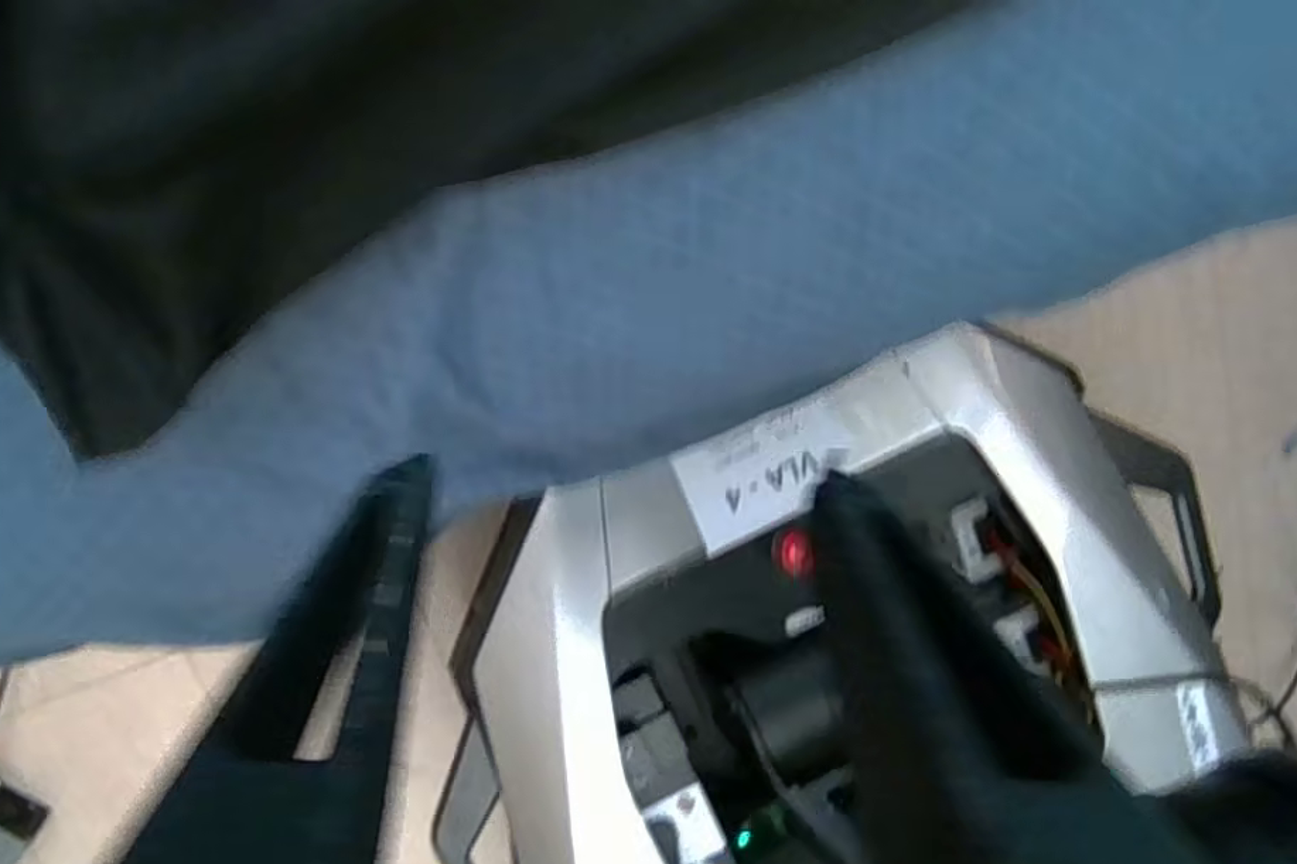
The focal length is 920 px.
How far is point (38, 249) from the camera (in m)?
0.152
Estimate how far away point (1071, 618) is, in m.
0.627
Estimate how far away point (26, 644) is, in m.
0.245
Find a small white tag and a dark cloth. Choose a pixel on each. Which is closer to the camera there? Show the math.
Small white tag: at (748, 471), depth ≈ 55.5 cm
Dark cloth: at (126, 157), depth ≈ 14.6 cm
Depths: 14.6 < 55.5
Closer: dark cloth
